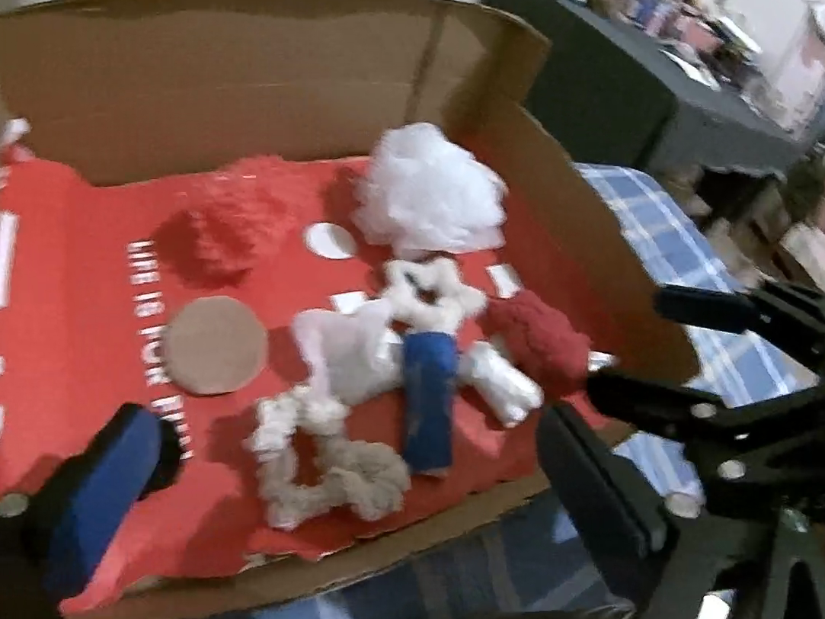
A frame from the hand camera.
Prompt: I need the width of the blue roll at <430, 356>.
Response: 2.4 centimeters

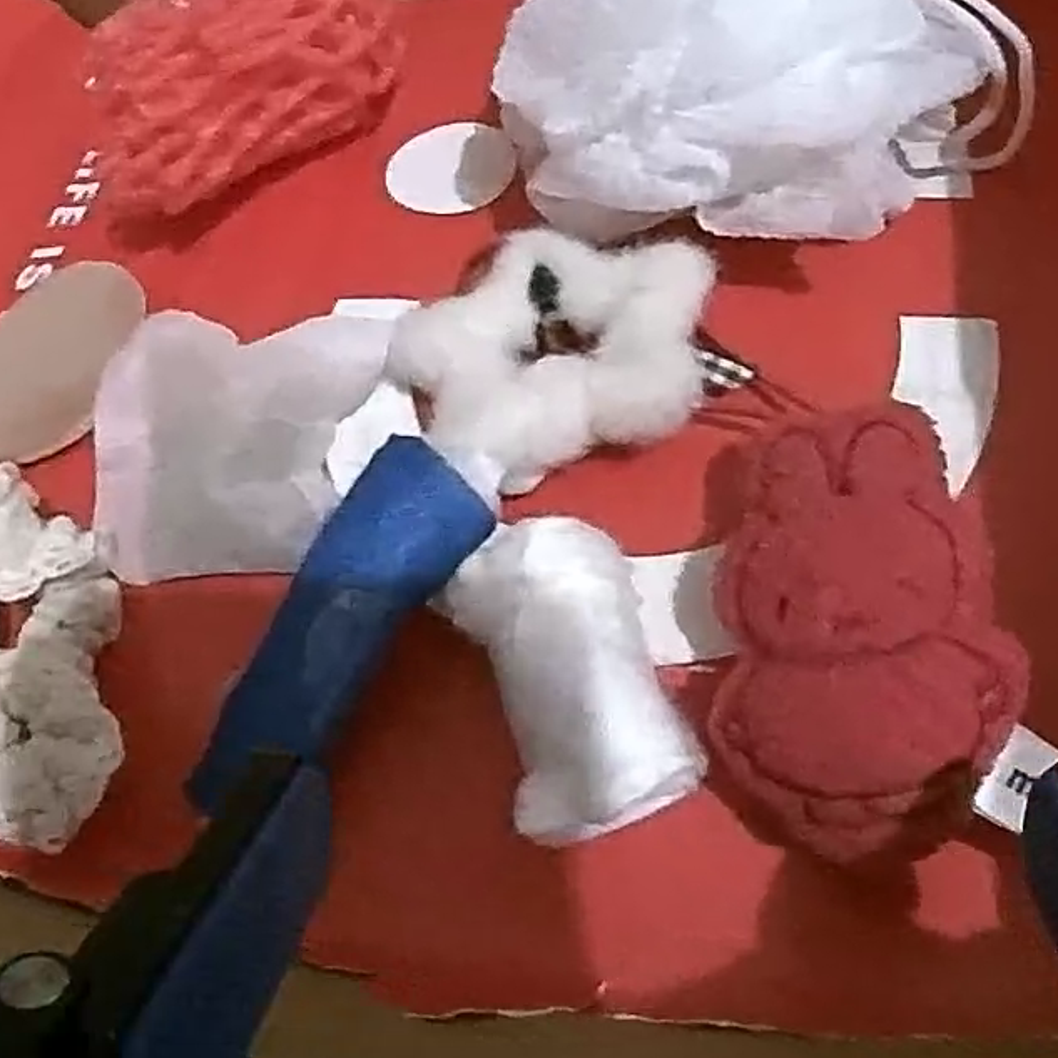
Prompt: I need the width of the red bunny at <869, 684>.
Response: 4.0 centimeters

